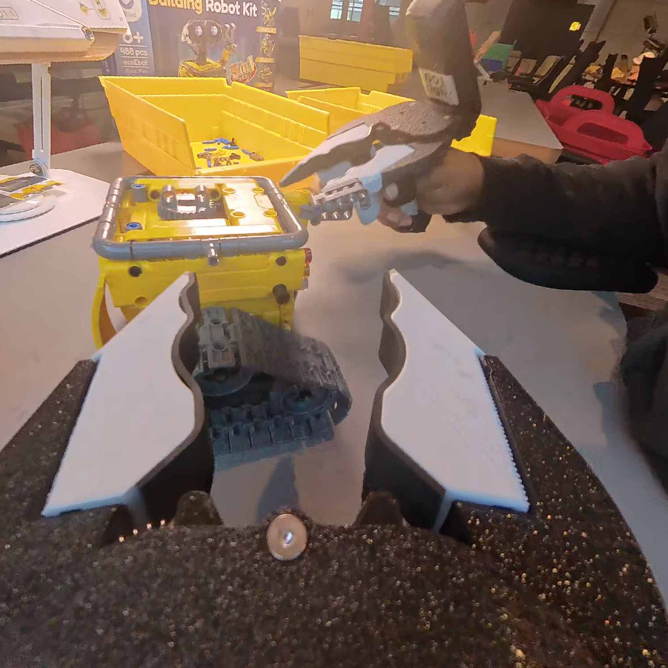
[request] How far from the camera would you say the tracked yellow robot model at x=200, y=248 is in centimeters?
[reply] approximately 15.3 cm
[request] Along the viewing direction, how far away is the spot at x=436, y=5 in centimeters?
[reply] approximately 25.0 cm
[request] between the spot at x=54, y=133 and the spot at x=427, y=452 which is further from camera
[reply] the spot at x=54, y=133
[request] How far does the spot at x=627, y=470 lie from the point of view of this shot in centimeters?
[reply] approximately 24.7 cm
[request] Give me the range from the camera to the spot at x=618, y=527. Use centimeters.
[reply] approximately 6.5 cm
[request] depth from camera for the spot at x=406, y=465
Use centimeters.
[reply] approximately 7.1 cm
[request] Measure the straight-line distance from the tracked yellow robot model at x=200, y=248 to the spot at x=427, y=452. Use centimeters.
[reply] approximately 12.8 cm
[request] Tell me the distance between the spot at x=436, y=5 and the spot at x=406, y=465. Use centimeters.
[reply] approximately 32.2 cm
